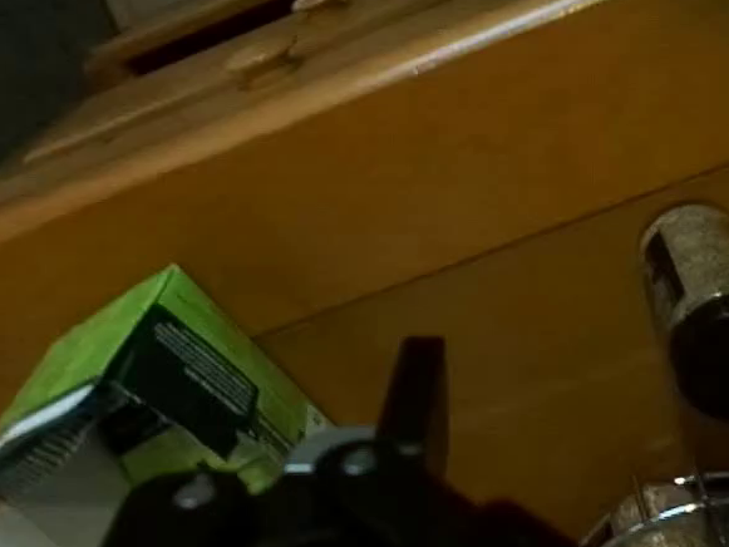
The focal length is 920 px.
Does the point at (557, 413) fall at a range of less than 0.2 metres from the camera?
No

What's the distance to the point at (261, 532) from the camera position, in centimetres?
11.3 centimetres

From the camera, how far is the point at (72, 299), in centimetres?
41.4 centimetres

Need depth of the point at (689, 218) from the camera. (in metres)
0.351 metres

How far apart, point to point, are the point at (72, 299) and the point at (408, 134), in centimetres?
16.0 centimetres

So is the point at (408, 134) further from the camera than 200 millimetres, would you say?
Yes

